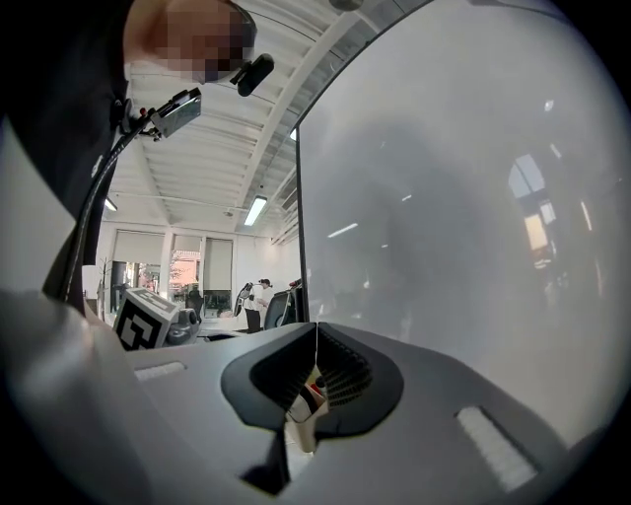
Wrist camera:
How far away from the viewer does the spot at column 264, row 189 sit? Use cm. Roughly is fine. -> 256 centimetres
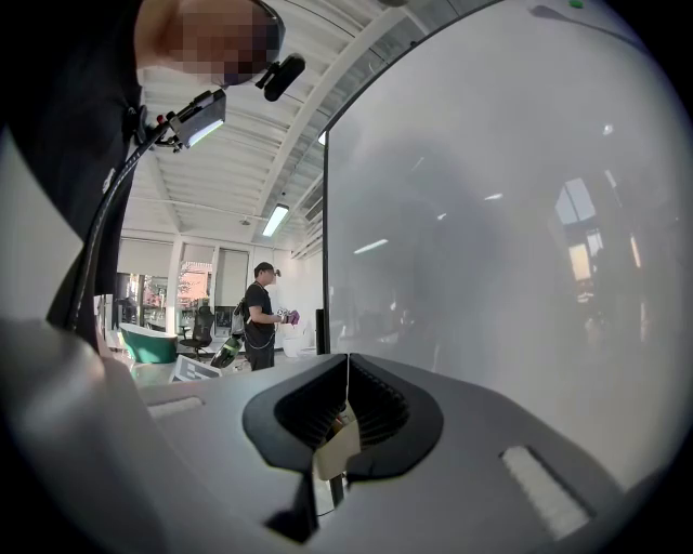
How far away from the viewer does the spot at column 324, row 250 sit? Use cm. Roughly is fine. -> 37 centimetres
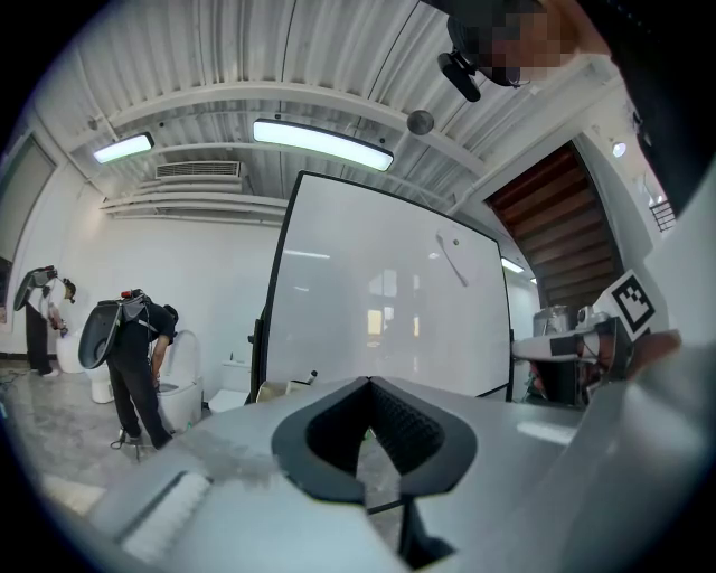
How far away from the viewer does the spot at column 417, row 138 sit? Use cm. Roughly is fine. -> 112 centimetres
